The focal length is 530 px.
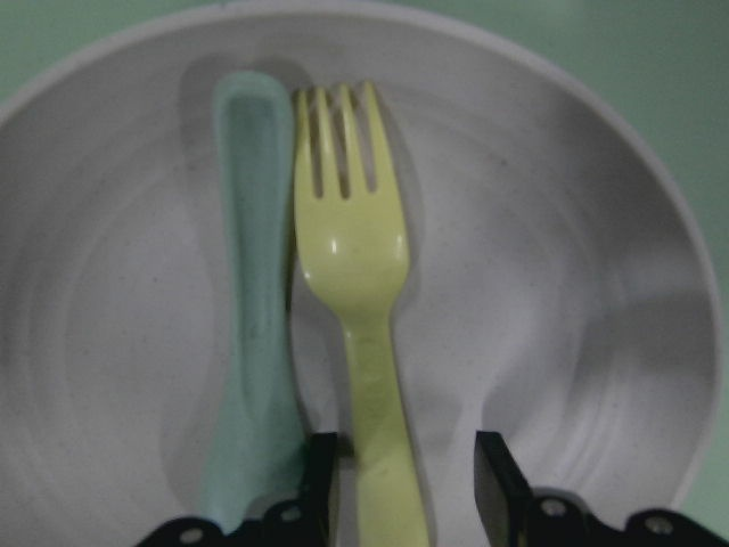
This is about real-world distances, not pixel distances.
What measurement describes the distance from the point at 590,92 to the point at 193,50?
0.086m

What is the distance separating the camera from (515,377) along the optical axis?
155 millimetres

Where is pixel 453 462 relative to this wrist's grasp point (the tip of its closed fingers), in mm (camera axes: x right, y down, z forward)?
(15, 0, 2)

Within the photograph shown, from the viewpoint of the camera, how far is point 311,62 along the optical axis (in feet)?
0.364

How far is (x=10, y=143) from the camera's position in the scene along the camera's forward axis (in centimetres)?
10.5

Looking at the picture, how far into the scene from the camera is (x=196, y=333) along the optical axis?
14.3 cm

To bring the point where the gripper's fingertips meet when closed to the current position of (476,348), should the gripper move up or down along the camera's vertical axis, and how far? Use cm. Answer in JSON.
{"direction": "up", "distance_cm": 3.7}

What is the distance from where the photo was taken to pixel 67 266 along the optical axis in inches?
5.18

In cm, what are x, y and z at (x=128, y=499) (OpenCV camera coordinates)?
(-7.2, 6.8, 16.0)

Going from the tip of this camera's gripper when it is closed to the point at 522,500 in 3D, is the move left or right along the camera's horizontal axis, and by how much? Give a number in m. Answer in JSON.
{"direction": "right", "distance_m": 0.023}

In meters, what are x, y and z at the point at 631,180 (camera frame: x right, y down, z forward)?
(0.061, -0.022, 0.121)

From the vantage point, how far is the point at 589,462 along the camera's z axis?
0.164 metres

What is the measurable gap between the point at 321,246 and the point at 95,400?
8.2 cm

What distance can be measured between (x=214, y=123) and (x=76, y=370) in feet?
0.261

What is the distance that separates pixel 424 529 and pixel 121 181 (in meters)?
0.130

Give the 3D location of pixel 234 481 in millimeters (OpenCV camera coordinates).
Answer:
(-37, 58, 150)

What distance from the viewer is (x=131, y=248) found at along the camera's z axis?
0.133 metres

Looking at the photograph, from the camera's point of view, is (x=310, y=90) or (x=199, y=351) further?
(x=199, y=351)

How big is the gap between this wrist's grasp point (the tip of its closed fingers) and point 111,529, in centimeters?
9.3

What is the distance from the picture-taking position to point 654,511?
0.348 feet

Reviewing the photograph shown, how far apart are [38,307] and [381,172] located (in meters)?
0.093

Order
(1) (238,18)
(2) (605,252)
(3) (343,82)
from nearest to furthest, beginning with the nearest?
(1) (238,18) → (3) (343,82) → (2) (605,252)

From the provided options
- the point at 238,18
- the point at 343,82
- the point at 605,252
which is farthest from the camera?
the point at 605,252

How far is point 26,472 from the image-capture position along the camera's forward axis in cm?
14.8

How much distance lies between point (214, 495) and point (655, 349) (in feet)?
0.427

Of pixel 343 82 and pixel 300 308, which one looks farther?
pixel 300 308
